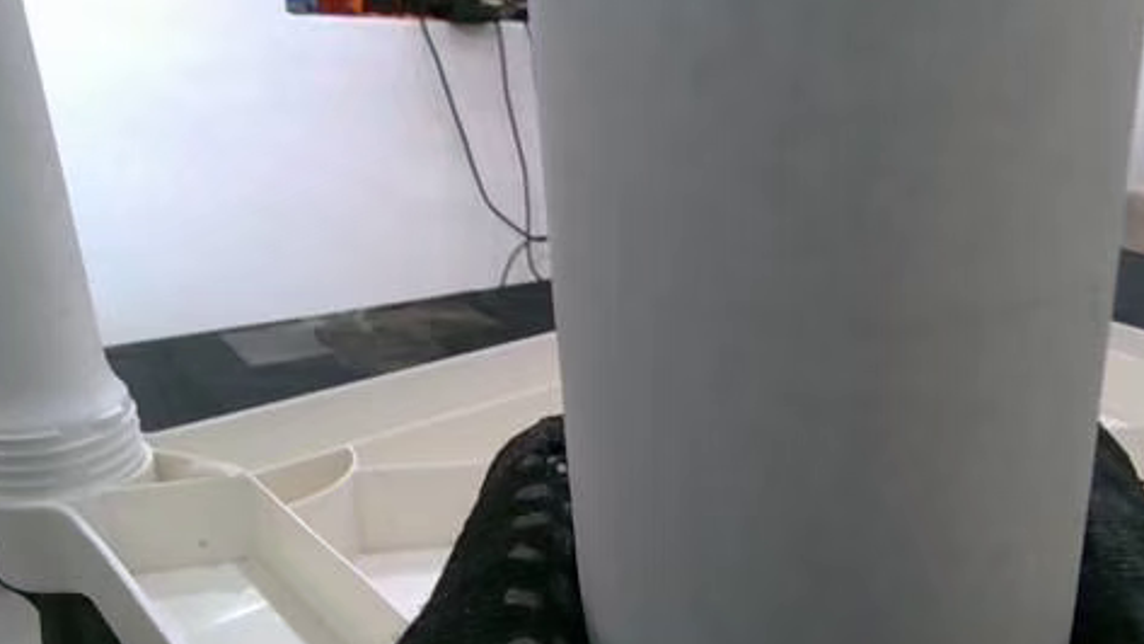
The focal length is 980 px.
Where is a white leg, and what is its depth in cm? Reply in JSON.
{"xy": [838, 42], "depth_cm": 4.9}
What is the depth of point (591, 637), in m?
0.064
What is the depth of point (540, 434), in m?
0.085
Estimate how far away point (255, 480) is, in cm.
35.8
